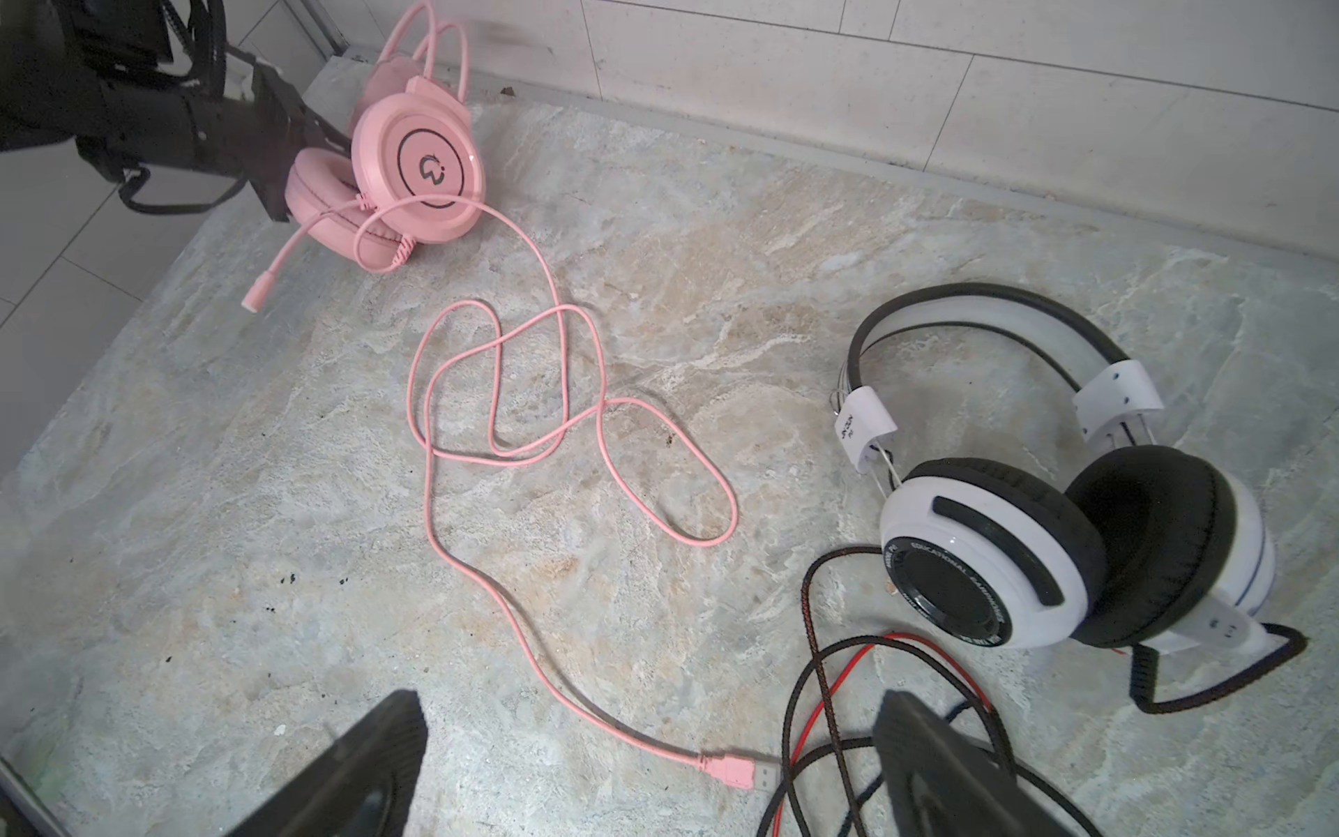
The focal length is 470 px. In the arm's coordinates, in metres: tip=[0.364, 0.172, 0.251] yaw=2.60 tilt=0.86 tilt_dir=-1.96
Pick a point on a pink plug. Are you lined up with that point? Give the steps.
Pink plug: at (731, 769)
Spot straight below the gripper: (701, 673)
Gap right in the picture: about 0.017 m
Gap up in the picture: about -0.051 m
Picture right, in the arm's axes = (cos(yaw), sin(yaw)) = (cos(2.60), sin(2.60)) = (-0.857, 0.516)
Picture up, in the arm's axes = (-sin(yaw), cos(yaw)) = (-0.516, -0.857)
Move = gap right * picture right + gap up * picture up = 0.017 * (-0.857, 0.516) + (-0.051) * (-0.516, -0.857) = (0.012, 0.052) m
Goal = tip + move = (0.364, 0.172) + (0.012, 0.052) = (0.376, 0.224) m
Length of the move = sqrt(0.012^2 + 0.052^2) = 0.053 m
Lined up (within 0.02 m)? 0.053 >= 0.02, so no
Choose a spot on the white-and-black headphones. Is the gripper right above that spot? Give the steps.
White-and-black headphones: at (1015, 559)
Spot straight below the gripper: (701, 673)
Gap right in the picture: about 0.151 m
Gap up in the picture: about 0.049 m
Picture right, in the arm's axes = (cos(yaw), sin(yaw)) = (cos(2.60), sin(2.60)) = (-0.857, 0.516)
Picture up, in the arm's axes = (-sin(yaw), cos(yaw)) = (-0.516, -0.857)
Move = gap right * picture right + gap up * picture up = 0.151 * (-0.857, 0.516) + 0.049 * (-0.516, -0.857) = (-0.155, 0.036) m
Goal = tip + move = (0.364, 0.172) + (-0.155, 0.036) = (0.209, 0.208) m
Length of the move = sqrt((-0.155)^2 + 0.036^2) = 0.159 m
Lined up (within 0.02 m)? 0.159 >= 0.02, so no
